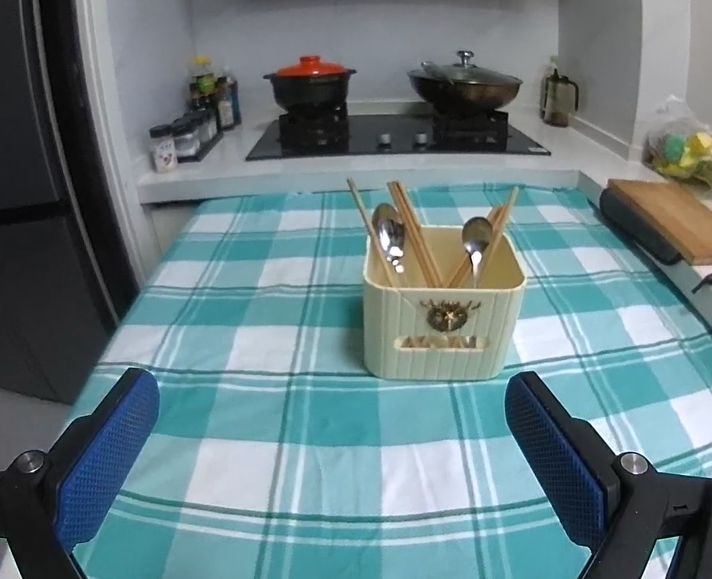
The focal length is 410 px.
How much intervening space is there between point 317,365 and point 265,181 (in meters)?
0.51

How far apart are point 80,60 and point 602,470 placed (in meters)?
0.92

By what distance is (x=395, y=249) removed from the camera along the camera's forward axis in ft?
1.50

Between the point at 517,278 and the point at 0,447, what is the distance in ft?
5.58

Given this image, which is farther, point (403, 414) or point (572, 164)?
point (572, 164)

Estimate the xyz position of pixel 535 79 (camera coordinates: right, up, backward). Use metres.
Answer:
(0.636, 0.709, -1.210)

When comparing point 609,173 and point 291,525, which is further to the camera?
point 609,173

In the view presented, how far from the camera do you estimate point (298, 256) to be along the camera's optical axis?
0.65 m

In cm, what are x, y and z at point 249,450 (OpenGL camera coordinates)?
(-9.8, -15.5, -36.7)

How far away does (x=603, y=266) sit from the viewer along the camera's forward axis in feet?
1.97

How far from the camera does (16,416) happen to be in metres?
1.15

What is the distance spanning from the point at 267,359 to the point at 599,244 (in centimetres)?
60.0

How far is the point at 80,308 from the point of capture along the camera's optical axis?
3.090 feet

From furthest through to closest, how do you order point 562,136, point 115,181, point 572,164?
point 562,136 > point 572,164 > point 115,181

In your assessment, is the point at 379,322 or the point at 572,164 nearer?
the point at 379,322

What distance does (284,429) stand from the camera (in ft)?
1.27

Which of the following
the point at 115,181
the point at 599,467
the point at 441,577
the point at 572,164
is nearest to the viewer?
the point at 599,467

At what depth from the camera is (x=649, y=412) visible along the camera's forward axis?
1.197ft

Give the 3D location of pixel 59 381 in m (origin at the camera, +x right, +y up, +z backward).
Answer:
(-1.009, -0.343, -1.138)

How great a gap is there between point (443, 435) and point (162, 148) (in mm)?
831

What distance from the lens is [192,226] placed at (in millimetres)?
750

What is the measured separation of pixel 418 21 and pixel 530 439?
135.4 centimetres

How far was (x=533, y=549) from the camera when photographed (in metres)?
0.27
